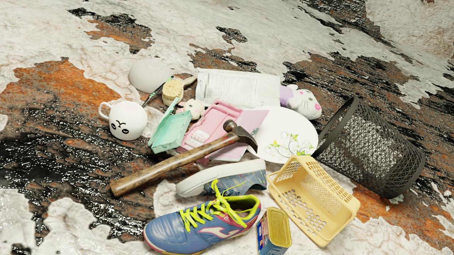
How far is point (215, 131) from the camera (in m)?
0.834
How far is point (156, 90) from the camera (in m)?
0.914
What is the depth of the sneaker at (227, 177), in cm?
73.2
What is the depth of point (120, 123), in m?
0.751
